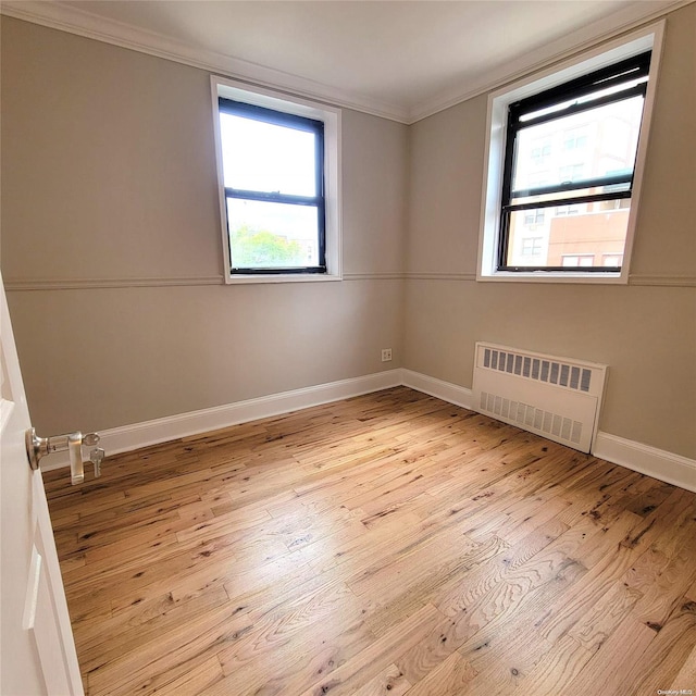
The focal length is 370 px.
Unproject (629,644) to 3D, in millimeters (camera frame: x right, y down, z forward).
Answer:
(929, 979, 1217)

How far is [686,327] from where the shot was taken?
194 centimetres

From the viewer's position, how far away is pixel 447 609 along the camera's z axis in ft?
4.38

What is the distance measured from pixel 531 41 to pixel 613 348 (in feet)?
6.37

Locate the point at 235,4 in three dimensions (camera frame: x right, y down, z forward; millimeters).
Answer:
(-580, -1767, 1896)

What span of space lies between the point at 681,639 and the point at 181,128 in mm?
3388

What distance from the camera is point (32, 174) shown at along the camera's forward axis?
1.97 meters

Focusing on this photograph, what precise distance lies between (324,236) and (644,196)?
7.10 feet

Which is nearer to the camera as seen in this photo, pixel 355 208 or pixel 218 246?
pixel 218 246

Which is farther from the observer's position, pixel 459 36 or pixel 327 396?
pixel 327 396

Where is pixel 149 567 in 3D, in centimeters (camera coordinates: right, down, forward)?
(-83, 91, 153)

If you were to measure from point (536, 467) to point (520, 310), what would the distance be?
3.59 feet

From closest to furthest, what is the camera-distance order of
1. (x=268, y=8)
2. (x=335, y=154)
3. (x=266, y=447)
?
1. (x=268, y=8)
2. (x=266, y=447)
3. (x=335, y=154)

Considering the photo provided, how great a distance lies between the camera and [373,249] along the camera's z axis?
131 inches

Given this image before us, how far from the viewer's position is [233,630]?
1.27 metres

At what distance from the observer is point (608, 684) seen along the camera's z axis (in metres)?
1.10

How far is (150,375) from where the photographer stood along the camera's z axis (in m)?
2.48

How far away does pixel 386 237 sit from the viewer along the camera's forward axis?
340 centimetres

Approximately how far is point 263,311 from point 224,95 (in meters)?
1.51

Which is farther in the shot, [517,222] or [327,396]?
[327,396]

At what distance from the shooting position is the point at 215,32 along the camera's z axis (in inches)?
83.7

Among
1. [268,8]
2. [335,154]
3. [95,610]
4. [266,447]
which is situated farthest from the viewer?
[335,154]

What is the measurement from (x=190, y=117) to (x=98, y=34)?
1.82 ft
